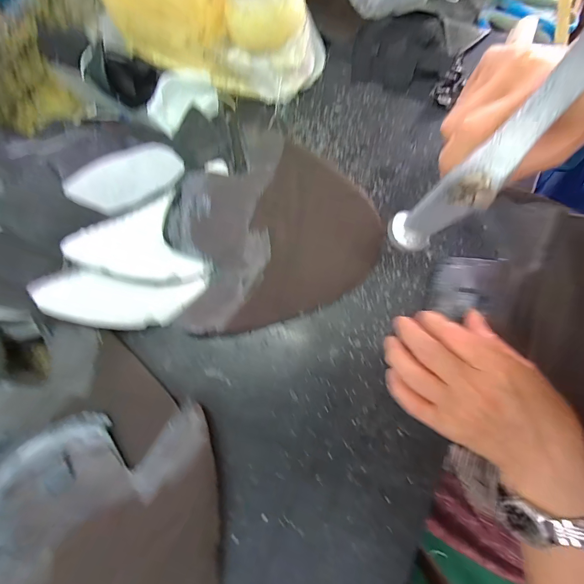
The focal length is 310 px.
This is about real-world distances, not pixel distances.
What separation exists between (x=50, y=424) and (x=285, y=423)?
0.581ft

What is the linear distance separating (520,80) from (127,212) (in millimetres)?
286

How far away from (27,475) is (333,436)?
227 mm

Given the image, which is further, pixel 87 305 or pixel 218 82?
pixel 218 82

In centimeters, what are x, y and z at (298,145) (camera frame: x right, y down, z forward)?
(0.7, -14.9, 31.7)

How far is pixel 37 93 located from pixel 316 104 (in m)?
0.324

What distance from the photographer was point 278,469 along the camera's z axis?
0.237 meters

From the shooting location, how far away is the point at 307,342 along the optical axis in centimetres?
26.4

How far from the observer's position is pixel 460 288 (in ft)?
0.858

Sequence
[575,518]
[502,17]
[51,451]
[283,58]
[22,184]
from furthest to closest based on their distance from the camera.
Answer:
[502,17]
[283,58]
[22,184]
[51,451]
[575,518]

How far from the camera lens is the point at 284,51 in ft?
0.955

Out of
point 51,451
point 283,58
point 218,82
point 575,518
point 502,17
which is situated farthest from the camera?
point 502,17

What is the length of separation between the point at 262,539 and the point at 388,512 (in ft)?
0.306

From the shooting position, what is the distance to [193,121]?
0.319 metres

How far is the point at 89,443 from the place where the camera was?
0.778 feet

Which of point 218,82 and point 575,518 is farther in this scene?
point 218,82

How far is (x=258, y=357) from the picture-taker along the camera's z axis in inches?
10.39

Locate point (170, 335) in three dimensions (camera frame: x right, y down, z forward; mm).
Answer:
(-104, 37, 267)

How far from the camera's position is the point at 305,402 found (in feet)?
0.822

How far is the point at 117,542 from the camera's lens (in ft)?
0.718

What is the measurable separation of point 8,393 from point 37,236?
4.99 inches

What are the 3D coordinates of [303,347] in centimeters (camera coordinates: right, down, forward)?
(0.9, 4.7, 26.3)

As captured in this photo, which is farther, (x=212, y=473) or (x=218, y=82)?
(x=218, y=82)
